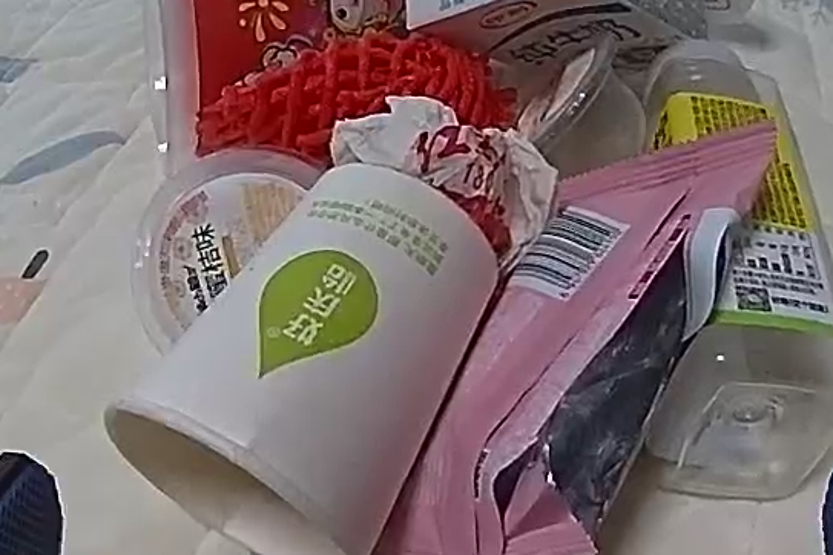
Would you say the paper cup seen at (286,422) is wider than 1.7 in?
yes
Farther one, the pink wrapper seen at (618,227) or the paper cup seen at (286,422)?
the pink wrapper
Length of the straight line joining the paper cup seen at (286,422) and the pink wrapper seen at (618,227)?
4.1 in
